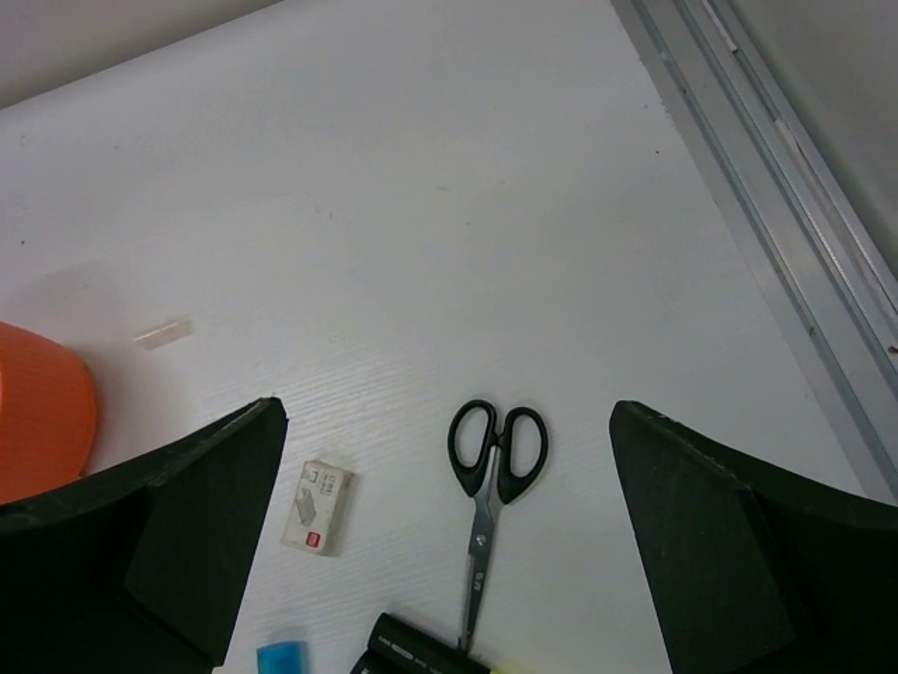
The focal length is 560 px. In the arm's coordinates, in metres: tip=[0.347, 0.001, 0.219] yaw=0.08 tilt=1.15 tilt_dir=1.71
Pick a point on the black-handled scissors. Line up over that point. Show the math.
Black-handled scissors: at (487, 480)
Spot straight below the gripper: (499, 462)
Gap right in the image ≈ -0.008 m
Gap up in the image ≈ -0.011 m
Image right, in the arm's axes = (cos(yaw), sin(yaw)) = (cos(0.08), sin(0.08)) = (0.997, 0.080)
Image up, in the arm's axes = (-sin(yaw), cos(yaw)) = (-0.080, 0.997)
Move = gap right × image right + gap up × image up = -0.008 × (0.997, 0.080) + (-0.011) × (-0.080, 0.997) = (-0.007, -0.012) m
Goal = tip + move = (0.347, 0.001) + (-0.007, -0.012) = (0.340, -0.011) m
Distance to move = √((-0.007)² + (-0.012)²) = 0.014 m
Lined up before moving (within 0.02 m)? 0.014 < 0.02, so yes
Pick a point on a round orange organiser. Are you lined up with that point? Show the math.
Round orange organiser: at (48, 400)
Spot straight below the gripper: (499, 462)
Gap right in the image ≈ -0.288 m
Gap up in the image ≈ 0.039 m
Image right, in the arm's axes = (cos(yaw), sin(yaw)) = (cos(0.08), sin(0.08)) = (0.997, 0.080)
Image up, in the arm's axes = (-sin(yaw), cos(yaw)) = (-0.080, 0.997)
Move = gap right × image right + gap up × image up = -0.288 × (0.997, 0.080) + 0.039 × (-0.080, 0.997) = (-0.290, 0.016) m
Goal = tip + move = (0.347, 0.001) + (-0.290, 0.016) = (0.057, 0.017) m
Distance to move = √((-0.290)² + 0.016²) = 0.290 m
Lined up (within 0.02 m)? 0.290 ≥ 0.02, so no
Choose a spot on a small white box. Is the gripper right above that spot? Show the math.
Small white box: at (316, 506)
Spot straight below the gripper: (499, 462)
Gap right in the image ≈ -0.119 m
Gap up in the image ≈ -0.027 m
Image right, in the arm's axes = (cos(yaw), sin(yaw)) = (cos(0.08), sin(0.08)) = (0.997, 0.080)
Image up, in the arm's axes = (-sin(yaw), cos(yaw)) = (-0.080, 0.997)
Move = gap right × image right + gap up × image up = -0.119 × (0.997, 0.080) + (-0.027) × (-0.080, 0.997) = (-0.116, -0.036) m
Goal = tip + move = (0.347, 0.001) + (-0.116, -0.036) = (0.231, -0.035) m
Distance to move = √((-0.116)² + (-0.036)²) = 0.121 m
Lined up (within 0.02 m)? 0.121 ≥ 0.02, so no
